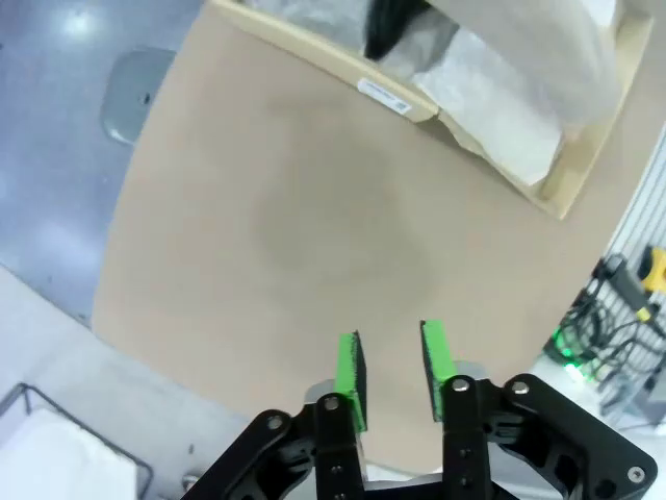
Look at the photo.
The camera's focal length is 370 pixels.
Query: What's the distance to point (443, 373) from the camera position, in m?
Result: 0.111 metres
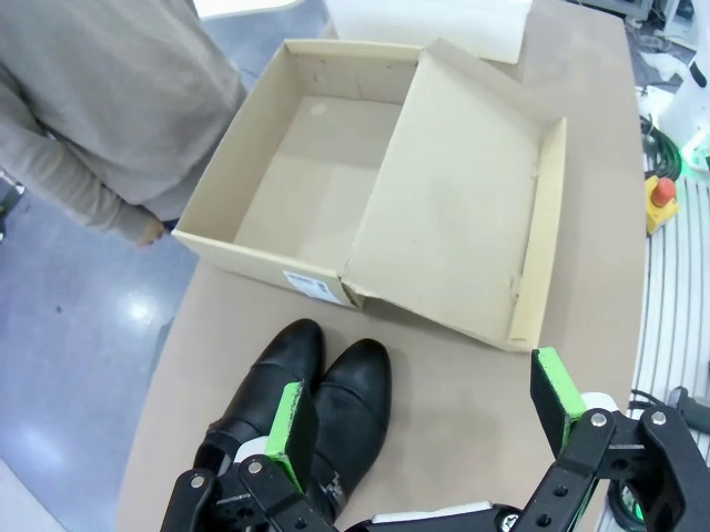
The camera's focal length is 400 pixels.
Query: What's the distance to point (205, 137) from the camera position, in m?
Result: 0.600 metres
